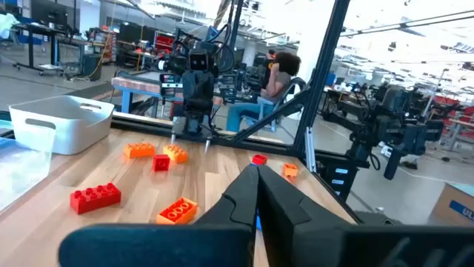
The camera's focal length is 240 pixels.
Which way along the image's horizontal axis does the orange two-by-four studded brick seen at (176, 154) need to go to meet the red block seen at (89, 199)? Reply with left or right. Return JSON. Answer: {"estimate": "left"}
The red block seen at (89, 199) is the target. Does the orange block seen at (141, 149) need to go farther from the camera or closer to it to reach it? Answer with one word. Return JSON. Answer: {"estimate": "closer"}
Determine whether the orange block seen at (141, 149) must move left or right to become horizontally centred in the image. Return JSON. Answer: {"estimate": "right"}
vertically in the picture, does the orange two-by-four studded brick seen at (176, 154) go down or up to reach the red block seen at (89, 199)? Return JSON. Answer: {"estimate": "down"}
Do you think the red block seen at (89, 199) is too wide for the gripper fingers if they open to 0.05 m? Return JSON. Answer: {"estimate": false}
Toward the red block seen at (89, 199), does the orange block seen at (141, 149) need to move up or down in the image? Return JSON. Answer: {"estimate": "down"}
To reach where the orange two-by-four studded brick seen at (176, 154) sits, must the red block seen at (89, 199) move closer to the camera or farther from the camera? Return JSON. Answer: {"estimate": "farther"}
